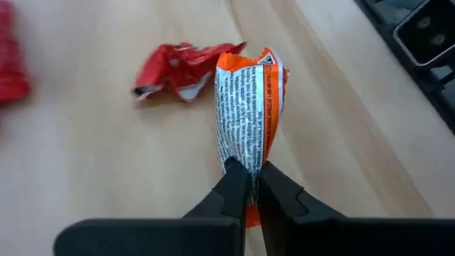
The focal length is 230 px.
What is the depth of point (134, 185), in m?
0.125
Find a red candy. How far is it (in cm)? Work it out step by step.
Pixel: (181, 65)
Opposite edges: (189, 43), (190, 101)
Size in the image = sqrt((190 - 189)^2 + (101 - 43)^2) = 58 px
Physical size: about 3.6 cm
Distance = focal length * physical size / size in the image = 230 * 3.6 / 58 = 14.3 cm
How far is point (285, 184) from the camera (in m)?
0.079
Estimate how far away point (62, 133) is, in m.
0.130
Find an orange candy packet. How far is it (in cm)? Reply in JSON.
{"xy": [247, 99], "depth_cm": 9.9}
